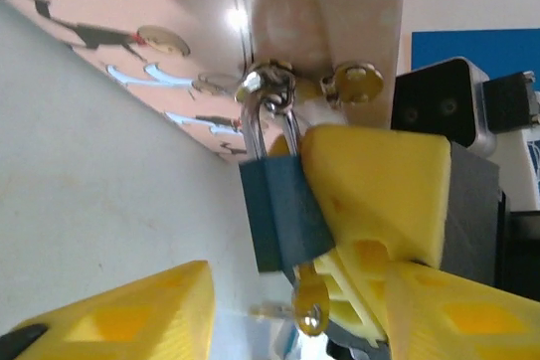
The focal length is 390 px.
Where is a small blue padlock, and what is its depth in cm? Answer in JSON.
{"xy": [282, 215], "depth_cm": 8.6}
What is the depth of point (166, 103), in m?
0.136
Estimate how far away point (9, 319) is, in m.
0.091
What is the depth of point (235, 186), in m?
0.229
